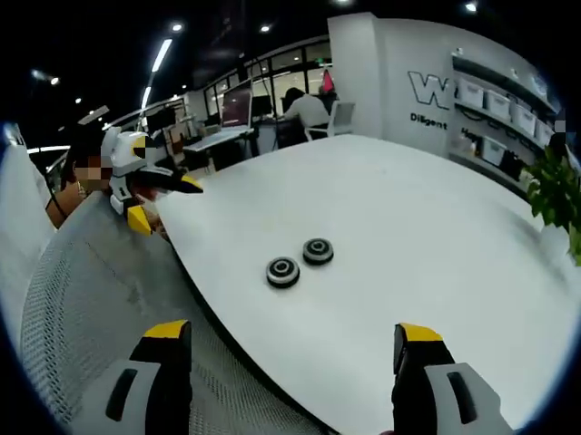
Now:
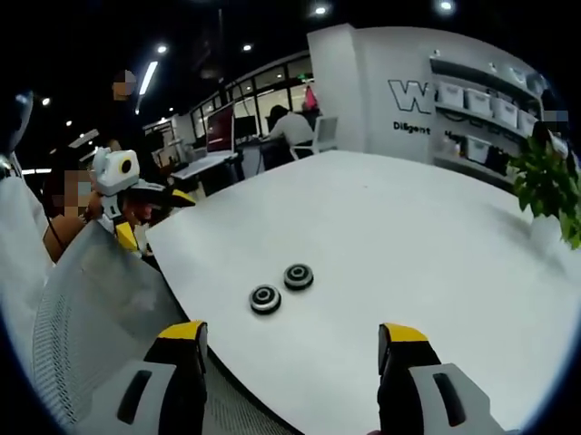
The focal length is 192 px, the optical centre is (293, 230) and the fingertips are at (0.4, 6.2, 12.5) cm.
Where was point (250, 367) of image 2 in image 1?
[263, 344]
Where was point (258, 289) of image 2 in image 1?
[276, 261]
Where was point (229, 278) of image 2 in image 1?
[241, 251]
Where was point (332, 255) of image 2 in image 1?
[351, 233]
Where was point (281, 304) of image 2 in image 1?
[299, 278]
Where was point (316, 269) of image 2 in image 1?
[334, 245]
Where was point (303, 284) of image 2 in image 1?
[323, 259]
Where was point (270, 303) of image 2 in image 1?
[287, 276]
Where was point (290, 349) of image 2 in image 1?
[308, 327]
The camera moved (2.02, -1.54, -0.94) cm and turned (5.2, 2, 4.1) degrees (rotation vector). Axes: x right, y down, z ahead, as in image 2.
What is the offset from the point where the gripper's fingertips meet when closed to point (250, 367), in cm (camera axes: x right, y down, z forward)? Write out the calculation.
Same point in image 1: (263, 344)
Lens distortion: too large to triangulate
Depth by eye ≈ 17.4 cm
Right of the camera ≈ -4.9 cm
Down from the camera ≈ 15.6 cm
Offset = (right, down, depth) - fingertips = (-4.9, 15.6, 17.4) - (0.4, 6.2, 12.5) = (-5.3, 9.4, 4.9) cm
Between the fingers? no
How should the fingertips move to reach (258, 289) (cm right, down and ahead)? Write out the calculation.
Same point in image 1: (276, 261)
Lens distortion: too large to triangulate
Depth by eye ≈ 25.5 cm
Right of the camera ≈ -4.8 cm
Down from the camera ≈ 8.2 cm
Offset = (right, down, depth) - fingertips = (-4.8, 8.2, 25.5) - (0.4, 6.2, 12.5) = (-5.2, 2.0, 13.0) cm
Between the fingers? no
